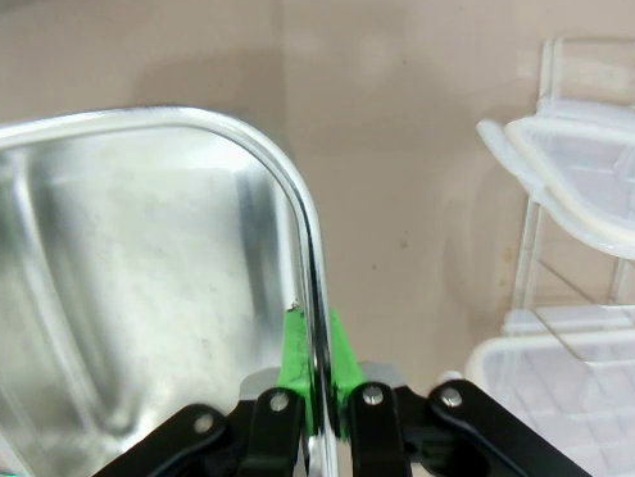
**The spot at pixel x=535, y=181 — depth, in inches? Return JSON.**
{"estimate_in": 7.3}

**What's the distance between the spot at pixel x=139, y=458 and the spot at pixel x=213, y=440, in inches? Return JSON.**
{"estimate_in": 0.7}

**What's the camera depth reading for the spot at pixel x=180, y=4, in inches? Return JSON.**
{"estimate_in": 10.8}

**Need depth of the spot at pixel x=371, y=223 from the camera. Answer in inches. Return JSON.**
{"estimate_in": 12.5}

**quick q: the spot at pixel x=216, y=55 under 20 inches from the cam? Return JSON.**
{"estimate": true}

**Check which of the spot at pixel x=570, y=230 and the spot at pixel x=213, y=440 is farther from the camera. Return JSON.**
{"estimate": "spot at pixel x=570, y=230"}

